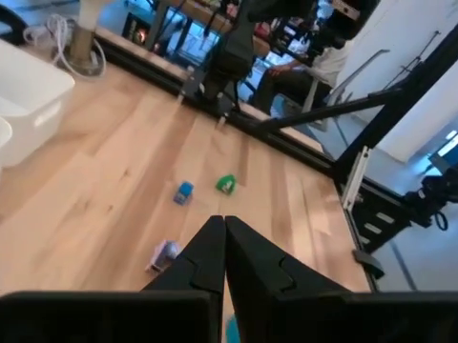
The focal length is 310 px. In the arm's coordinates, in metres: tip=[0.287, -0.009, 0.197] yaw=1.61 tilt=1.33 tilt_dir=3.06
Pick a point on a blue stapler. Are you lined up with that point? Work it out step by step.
Blue stapler: pixel (184, 193)
Spot straight below the gripper: below the image
Gap right in the image ≈ 0.058 m
Gap up in the image ≈ 0.258 m
Image right, in the arm's axes = (cos(yaw), sin(yaw)) = (cos(1.61), sin(1.61)) = (-0.039, 0.999)
Image up, in the arm's axes = (-sin(yaw), cos(yaw)) = (-0.999, -0.039)
Move = gap right · image right + gap up · image up = 0.058 · (-0.039, 0.999) + 0.258 · (-0.999, -0.039) = (-0.260, 0.048) m
Target = tip + move = (0.287, -0.009) + (-0.260, 0.048) = (0.027, 0.039) m
Length of the move = √((-0.260)² + 0.048²) = 0.264 m
Lined up (within 0.02 m)? 0.264 ≥ 0.02, so no
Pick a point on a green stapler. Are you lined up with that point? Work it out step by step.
Green stapler: pixel (225, 184)
Spot straight below the gripper: below the image
Gap right in the image ≈ 0.132 m
Gap up in the image ≈ 0.326 m
Image right, in the arm's axes = (cos(yaw), sin(yaw)) = (cos(1.61), sin(1.61)) = (-0.039, 0.999)
Image up, in the arm's axes = (-sin(yaw), cos(yaw)) = (-0.999, -0.039)
Move = gap right · image right + gap up · image up = 0.132 · (-0.039, 0.999) + 0.326 · (-0.999, -0.039) = (-0.331, 0.119) m
Target = tip + move = (0.287, -0.009) + (-0.331, 0.119) = (-0.044, 0.110) m
Length of the move = √((-0.331)² + 0.119²) = 0.352 m
Lined up (within 0.02 m)? 0.352 ≥ 0.02, so no
